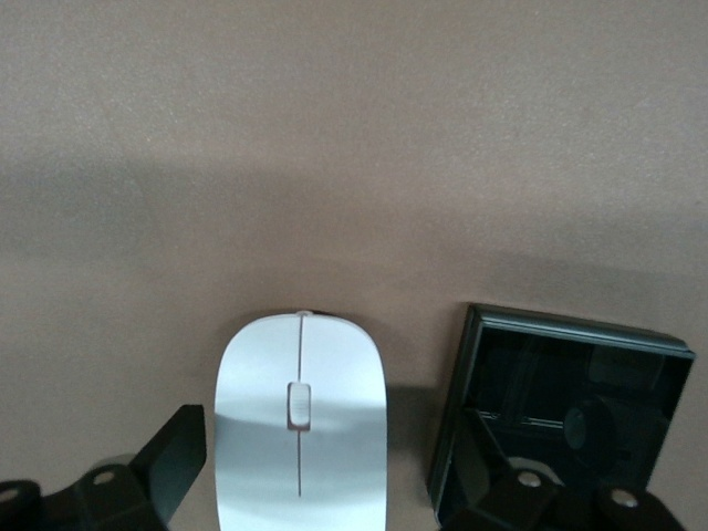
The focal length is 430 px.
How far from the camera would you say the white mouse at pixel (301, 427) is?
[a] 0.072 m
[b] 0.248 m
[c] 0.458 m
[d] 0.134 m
d
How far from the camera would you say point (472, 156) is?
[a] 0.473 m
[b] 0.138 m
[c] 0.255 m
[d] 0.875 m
b
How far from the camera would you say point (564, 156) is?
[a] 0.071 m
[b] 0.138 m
b
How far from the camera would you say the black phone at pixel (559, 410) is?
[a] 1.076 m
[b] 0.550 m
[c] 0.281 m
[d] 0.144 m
d
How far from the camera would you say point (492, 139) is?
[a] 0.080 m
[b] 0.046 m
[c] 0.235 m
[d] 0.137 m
d
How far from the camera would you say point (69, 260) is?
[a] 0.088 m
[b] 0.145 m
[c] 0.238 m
b
